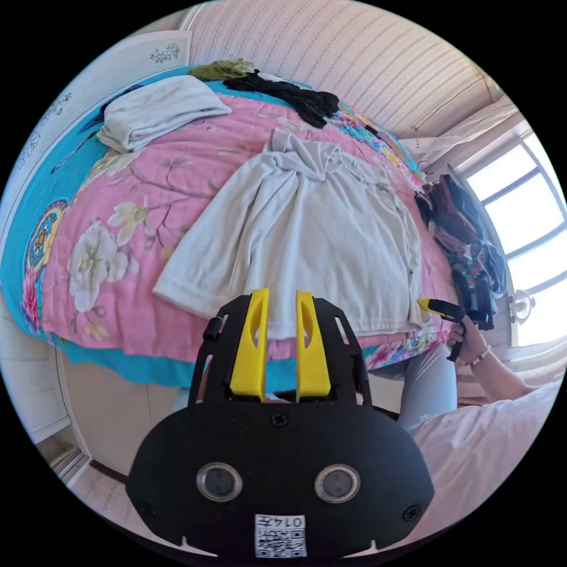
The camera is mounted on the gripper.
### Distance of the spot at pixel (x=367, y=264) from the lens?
29.5 cm

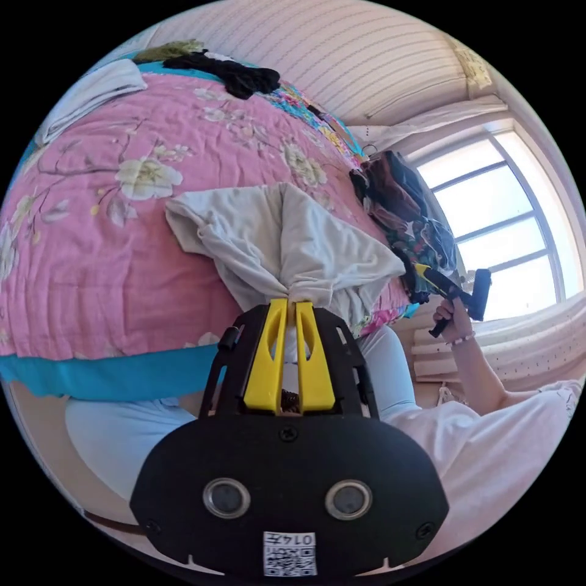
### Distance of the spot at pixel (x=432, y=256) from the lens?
54.1 cm

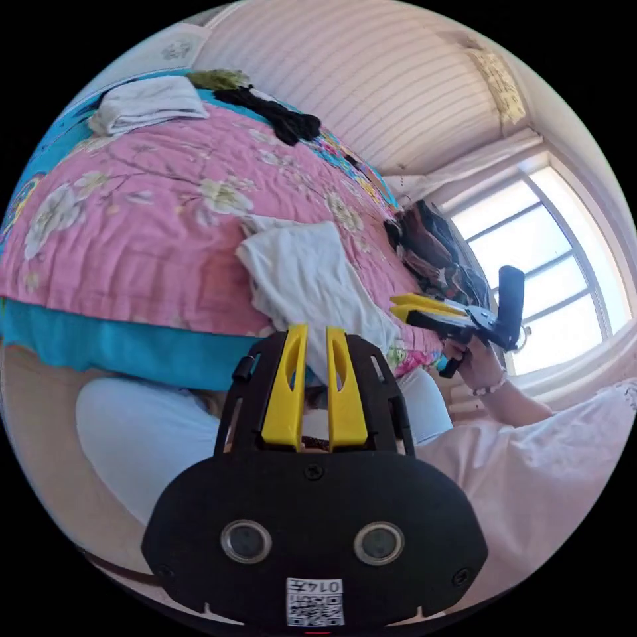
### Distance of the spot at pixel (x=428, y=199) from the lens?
169.3 cm

